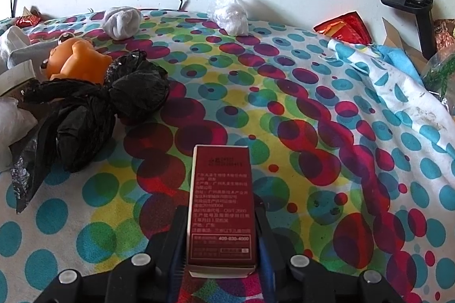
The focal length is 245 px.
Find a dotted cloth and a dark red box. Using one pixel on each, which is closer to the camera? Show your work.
Dotted cloth: pixel (302, 129), depth ≈ 18.0 cm
Dark red box: pixel (222, 209), depth ≈ 10.2 cm
Depths: 10.2 < 18.0
Closer: dark red box
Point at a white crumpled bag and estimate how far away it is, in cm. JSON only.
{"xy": [230, 13], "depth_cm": 26.1}
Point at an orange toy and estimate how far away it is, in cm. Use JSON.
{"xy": [75, 61], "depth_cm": 15.2}
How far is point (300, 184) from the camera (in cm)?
14.8
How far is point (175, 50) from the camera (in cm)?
24.8
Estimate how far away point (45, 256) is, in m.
0.104
